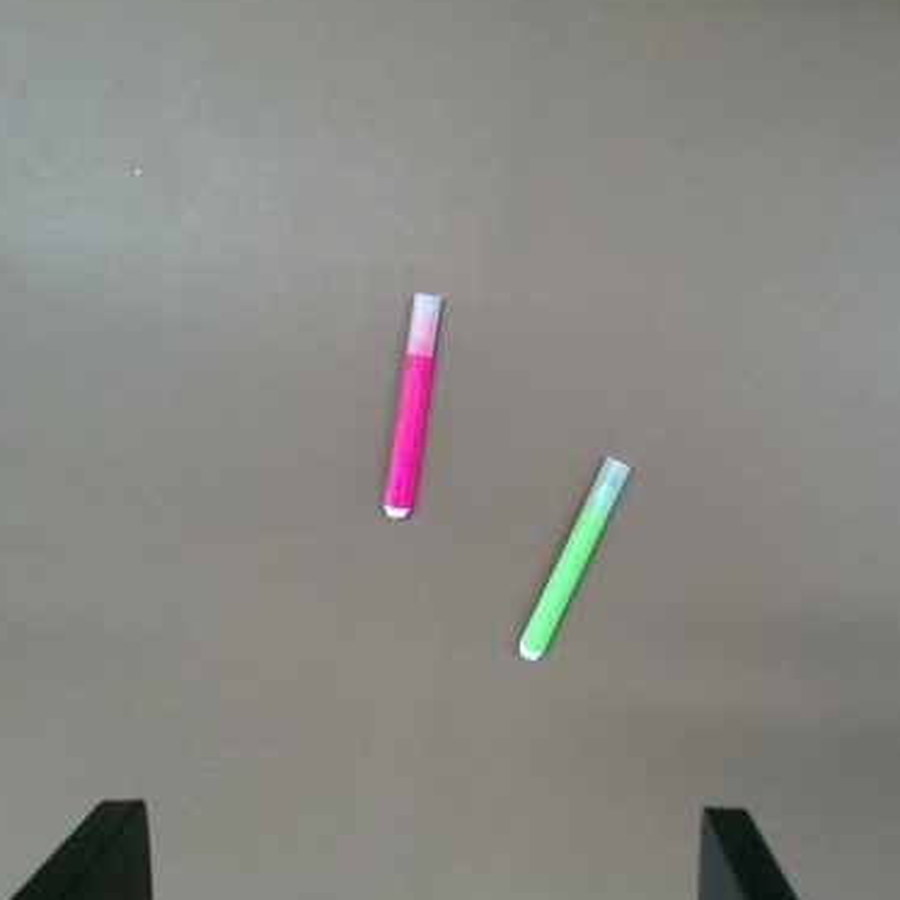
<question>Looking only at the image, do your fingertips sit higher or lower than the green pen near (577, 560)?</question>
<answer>Lower.</answer>
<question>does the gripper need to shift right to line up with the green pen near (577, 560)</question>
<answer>Yes</answer>
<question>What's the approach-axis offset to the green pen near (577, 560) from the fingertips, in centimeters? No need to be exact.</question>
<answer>40 cm forward.</answer>
